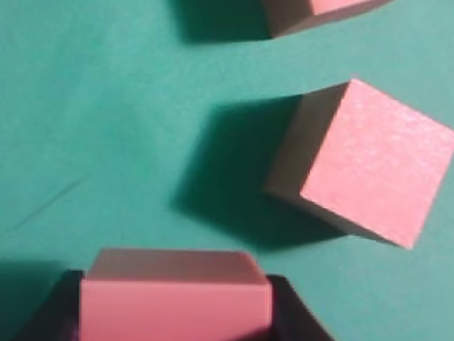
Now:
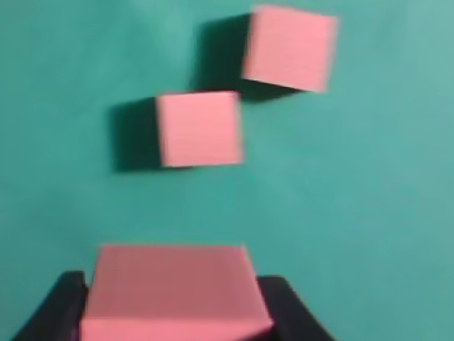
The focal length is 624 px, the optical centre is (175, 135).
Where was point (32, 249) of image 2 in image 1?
out of view
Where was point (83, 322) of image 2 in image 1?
on the gripper
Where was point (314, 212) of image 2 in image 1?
out of view
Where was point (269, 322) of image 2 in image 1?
on the gripper
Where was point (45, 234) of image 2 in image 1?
out of view
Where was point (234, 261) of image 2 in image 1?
moved
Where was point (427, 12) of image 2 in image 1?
out of view
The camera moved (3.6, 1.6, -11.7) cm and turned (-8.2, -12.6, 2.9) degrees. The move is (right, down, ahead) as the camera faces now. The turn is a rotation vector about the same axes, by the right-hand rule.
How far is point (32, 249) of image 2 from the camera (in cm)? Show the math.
In image 1: out of view, so can't triangulate
Depth by eye ≈ 29.2 cm
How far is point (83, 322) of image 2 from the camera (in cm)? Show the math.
In image 1: it moves with the camera, so can't triangulate
Depth by eye ≈ 9.7 cm
